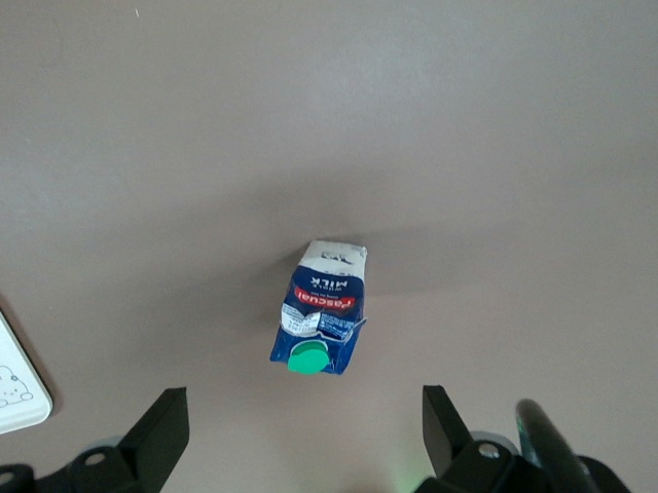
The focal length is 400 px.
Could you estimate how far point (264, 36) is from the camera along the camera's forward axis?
1.464 feet

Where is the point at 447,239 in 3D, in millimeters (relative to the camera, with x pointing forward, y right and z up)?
(515, 151, 11)

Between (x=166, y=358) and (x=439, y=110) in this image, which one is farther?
(x=166, y=358)

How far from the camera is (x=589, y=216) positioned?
1.656ft

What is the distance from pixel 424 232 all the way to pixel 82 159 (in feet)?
1.43

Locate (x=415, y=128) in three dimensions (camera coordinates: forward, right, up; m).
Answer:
(0.475, 0.101, 0.143)

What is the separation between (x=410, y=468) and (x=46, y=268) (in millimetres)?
608

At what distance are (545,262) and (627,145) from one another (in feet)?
0.56

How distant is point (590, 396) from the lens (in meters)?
0.58

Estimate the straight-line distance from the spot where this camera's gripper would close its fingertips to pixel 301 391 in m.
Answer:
0.45

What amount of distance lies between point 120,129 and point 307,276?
0.30 m

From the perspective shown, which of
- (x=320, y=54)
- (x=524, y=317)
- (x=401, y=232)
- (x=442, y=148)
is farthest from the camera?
(x=524, y=317)

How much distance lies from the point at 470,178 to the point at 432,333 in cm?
21.7

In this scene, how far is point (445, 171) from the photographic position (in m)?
0.49

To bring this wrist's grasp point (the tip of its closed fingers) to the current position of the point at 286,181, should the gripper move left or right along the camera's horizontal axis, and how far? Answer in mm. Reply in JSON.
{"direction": "left", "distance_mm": 45}

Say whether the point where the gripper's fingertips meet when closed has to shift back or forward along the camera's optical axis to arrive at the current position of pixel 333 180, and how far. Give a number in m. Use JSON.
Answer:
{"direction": "forward", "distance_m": 0.330}

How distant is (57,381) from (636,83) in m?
0.86

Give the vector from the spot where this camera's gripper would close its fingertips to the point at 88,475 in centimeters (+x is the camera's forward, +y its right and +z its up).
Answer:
(-6.7, -4.8, 0.4)

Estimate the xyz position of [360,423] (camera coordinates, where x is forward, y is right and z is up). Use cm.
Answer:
(59.9, 4.4, -26.6)

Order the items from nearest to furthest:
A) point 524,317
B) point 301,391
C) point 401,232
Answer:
point 401,232
point 524,317
point 301,391

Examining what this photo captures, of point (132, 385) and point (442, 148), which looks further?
point (132, 385)

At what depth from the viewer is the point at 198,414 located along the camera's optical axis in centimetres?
59.6

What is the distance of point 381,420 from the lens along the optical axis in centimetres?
59.8

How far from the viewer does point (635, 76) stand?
1.498ft

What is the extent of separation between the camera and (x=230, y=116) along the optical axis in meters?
0.47

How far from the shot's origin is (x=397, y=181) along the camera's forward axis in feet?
1.62
